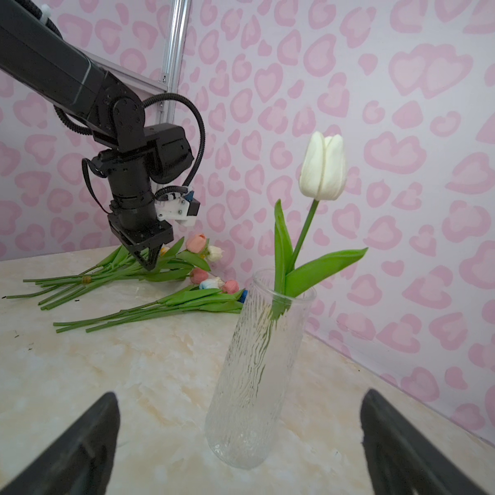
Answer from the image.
If a fog effect that thickens with distance were added to this image, which of the pink tulip near (198, 241) or the vase near (247, 401) would stay more clearly visible?
Answer: The vase
If a robot cleared objects in order of distance from the camera, nearest first, would the pink tulip near (198, 241) be cleared before the vase near (247, 401)?
Answer: No
Cropping slivers off the image's lower edge, which object is lost sooner, the pink tulip near (198, 241) or the vase near (247, 401)?
Answer: The vase
